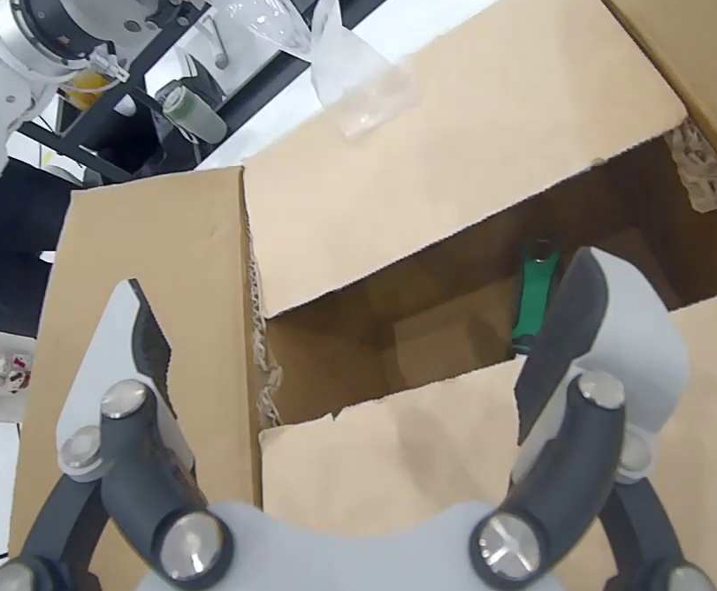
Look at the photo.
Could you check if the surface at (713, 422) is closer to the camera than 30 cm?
Yes.
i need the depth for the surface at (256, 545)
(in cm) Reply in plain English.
Around 6.6 cm.
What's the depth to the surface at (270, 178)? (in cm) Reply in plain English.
28.1 cm from the camera.
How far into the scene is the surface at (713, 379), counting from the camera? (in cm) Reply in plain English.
Roughly 12.9 cm from the viewpoint.
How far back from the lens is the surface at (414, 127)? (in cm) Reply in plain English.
23.0 cm from the camera.
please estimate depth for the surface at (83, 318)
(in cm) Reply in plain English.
That's 25.9 cm.
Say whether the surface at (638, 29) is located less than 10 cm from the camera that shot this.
No.
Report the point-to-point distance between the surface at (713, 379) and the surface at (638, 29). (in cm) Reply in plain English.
14.5 cm or so.
